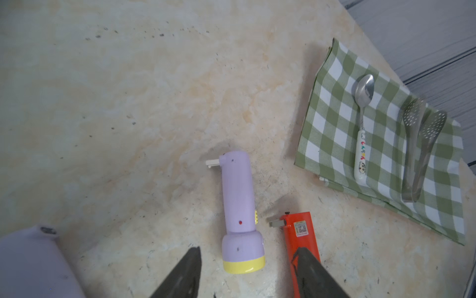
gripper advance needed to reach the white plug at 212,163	11 cm
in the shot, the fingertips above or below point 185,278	above
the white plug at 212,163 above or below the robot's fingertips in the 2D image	above
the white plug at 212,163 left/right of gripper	left
